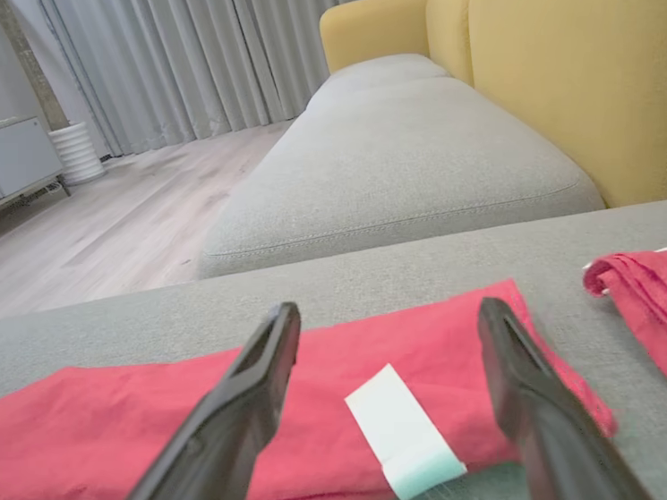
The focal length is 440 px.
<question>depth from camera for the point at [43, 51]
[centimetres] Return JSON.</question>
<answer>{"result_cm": 342.4}</answer>
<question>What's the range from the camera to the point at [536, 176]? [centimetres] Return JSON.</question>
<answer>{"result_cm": 55.0}</answer>
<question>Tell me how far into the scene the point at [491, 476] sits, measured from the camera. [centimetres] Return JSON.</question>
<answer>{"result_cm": 16.8}</answer>
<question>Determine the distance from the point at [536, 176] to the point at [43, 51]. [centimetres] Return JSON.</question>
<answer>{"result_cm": 392.6}</answer>
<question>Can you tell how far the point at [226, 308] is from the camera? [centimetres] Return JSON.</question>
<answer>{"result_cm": 36.0}</answer>
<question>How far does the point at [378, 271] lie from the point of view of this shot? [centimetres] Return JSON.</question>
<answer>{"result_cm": 35.4}</answer>
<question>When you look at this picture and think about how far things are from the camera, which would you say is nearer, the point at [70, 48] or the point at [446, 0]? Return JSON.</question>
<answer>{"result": "point at [446, 0]"}</answer>
